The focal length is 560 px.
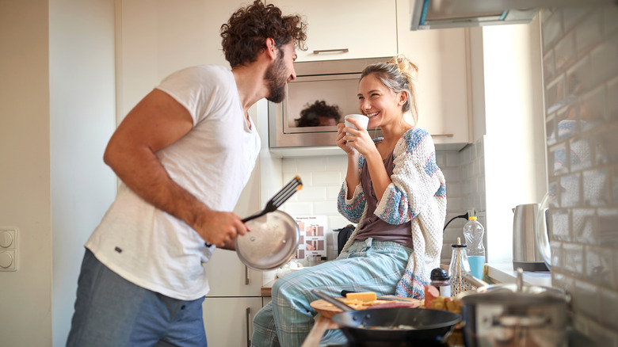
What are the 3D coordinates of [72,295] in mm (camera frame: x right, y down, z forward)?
(-952, 489, 2238)

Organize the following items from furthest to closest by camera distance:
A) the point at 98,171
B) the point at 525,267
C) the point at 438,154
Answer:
1. the point at 438,154
2. the point at 98,171
3. the point at 525,267

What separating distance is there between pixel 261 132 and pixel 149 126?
4.55ft

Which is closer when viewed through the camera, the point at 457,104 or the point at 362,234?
the point at 362,234

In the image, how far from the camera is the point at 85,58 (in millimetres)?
2447

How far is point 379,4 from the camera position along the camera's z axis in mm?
2723

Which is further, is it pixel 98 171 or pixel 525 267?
pixel 98 171

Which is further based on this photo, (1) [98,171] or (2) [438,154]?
(2) [438,154]

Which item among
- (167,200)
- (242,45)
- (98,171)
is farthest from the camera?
(98,171)

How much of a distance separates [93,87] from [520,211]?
74.5 inches

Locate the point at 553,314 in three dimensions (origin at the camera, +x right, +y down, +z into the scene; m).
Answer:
(0.32, 0.18, 0.72)

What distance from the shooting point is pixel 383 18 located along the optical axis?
8.91 feet

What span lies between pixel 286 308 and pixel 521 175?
125 cm

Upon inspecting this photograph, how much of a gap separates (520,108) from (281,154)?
122 cm

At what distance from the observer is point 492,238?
2434 mm

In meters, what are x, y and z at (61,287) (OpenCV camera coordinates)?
(-0.96, 0.44, 2.16)

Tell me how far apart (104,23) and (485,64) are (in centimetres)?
179

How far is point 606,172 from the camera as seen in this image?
0.87m

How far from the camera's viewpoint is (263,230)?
4.30ft

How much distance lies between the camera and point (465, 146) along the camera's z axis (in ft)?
9.30

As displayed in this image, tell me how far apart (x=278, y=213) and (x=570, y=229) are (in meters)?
0.62

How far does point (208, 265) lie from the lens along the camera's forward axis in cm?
262

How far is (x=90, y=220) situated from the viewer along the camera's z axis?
2.42 m
